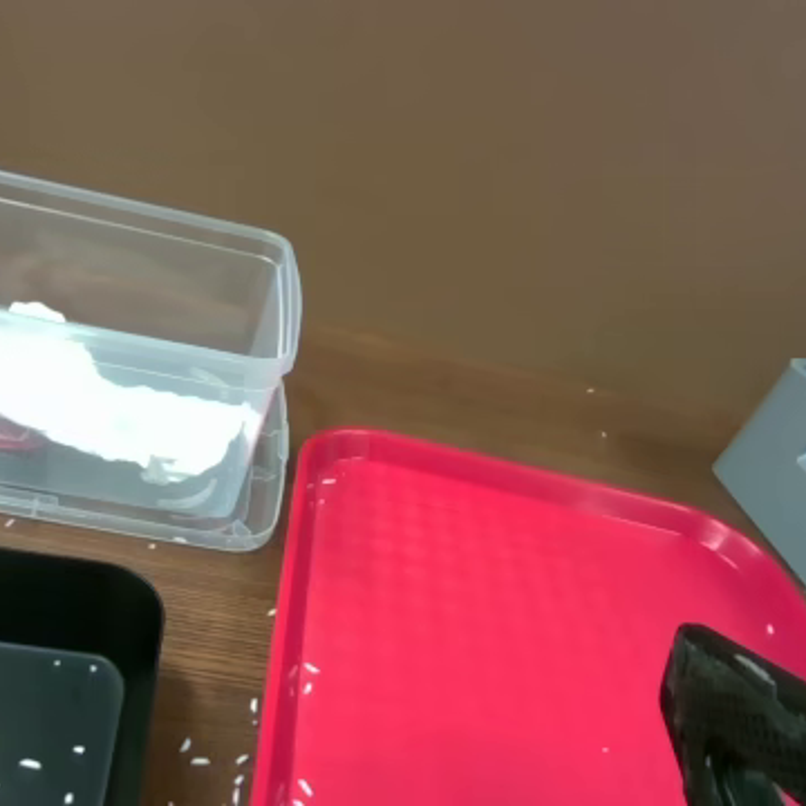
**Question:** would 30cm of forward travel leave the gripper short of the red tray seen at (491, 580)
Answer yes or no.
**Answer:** No

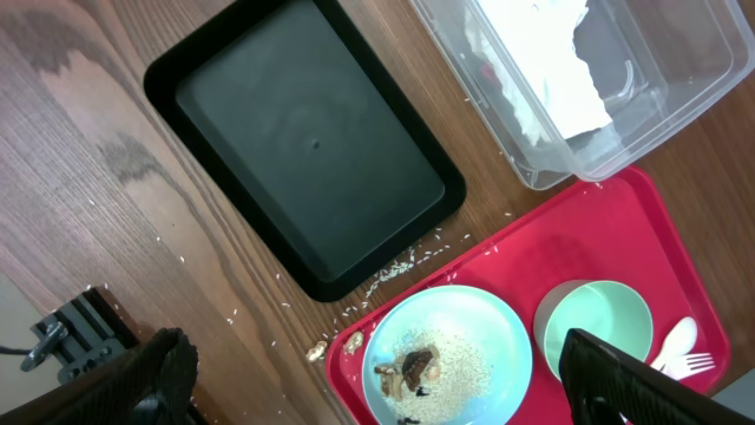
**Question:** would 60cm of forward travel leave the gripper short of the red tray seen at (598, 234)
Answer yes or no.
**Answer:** No

